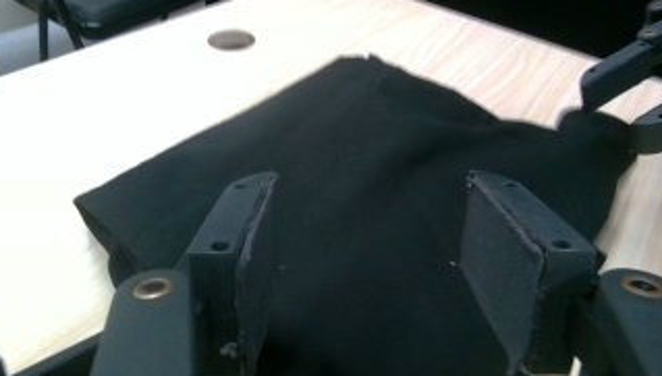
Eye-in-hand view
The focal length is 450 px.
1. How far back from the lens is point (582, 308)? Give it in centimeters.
7.0 centimeters
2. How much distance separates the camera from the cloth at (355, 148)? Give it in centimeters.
30.4 centimeters
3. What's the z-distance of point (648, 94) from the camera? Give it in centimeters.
44.1 centimeters
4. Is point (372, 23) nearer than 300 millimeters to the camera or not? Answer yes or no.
no
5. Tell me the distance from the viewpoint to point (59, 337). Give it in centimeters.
22.4 centimeters
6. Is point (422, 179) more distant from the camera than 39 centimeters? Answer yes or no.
no
